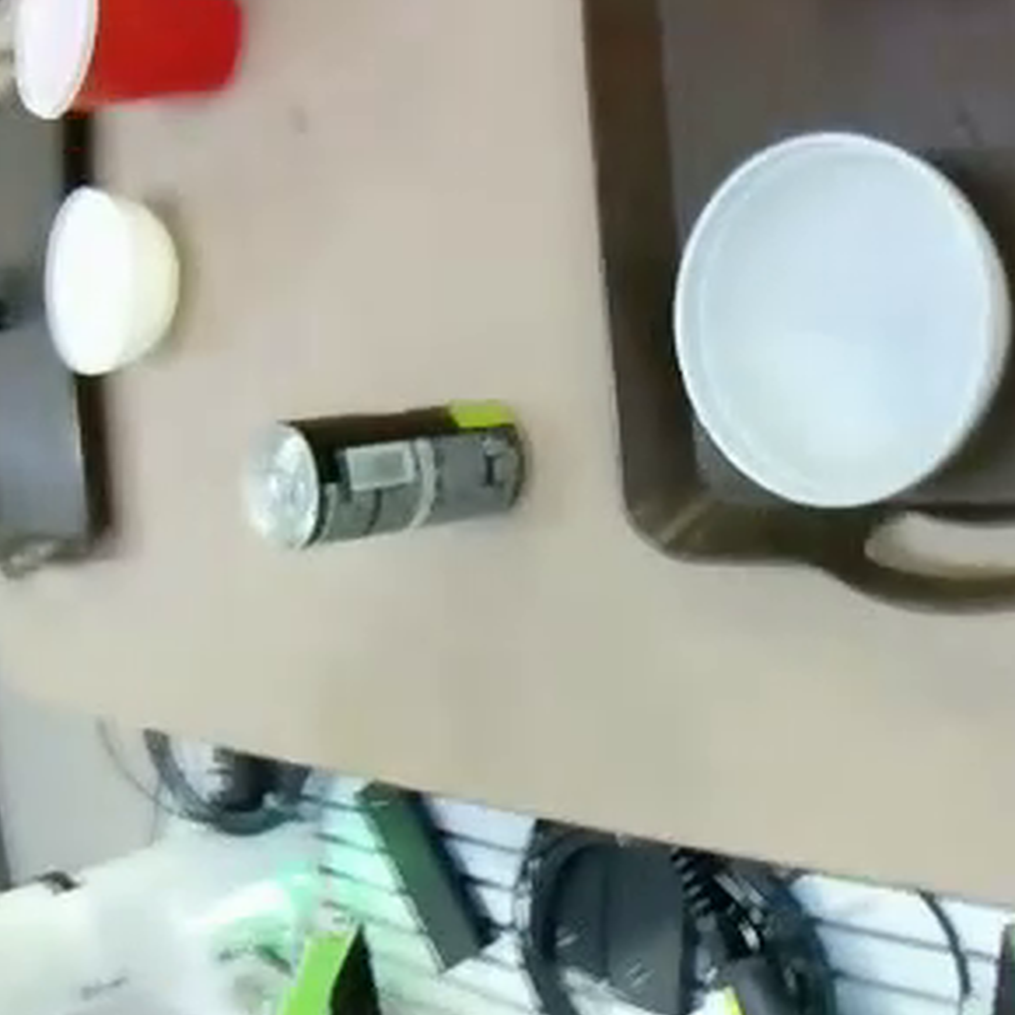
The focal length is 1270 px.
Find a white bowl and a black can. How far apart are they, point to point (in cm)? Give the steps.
White bowl: pixel (845, 306), depth ≈ 41.6 cm
Black can: pixel (369, 474), depth ≈ 48.1 cm
Gap across the image ≈ 18.2 cm
Depth gap = 48.1 − 41.6 = 6.5 cm
Straight-line distance = √(gap across the image² + depth gap²) = √(18.2² + 6.5²) = 19.3 cm
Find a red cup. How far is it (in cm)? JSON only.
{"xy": [113, 33], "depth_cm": 56.3}
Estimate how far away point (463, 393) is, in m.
0.57
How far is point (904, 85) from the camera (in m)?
0.40
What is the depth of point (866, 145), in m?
0.35
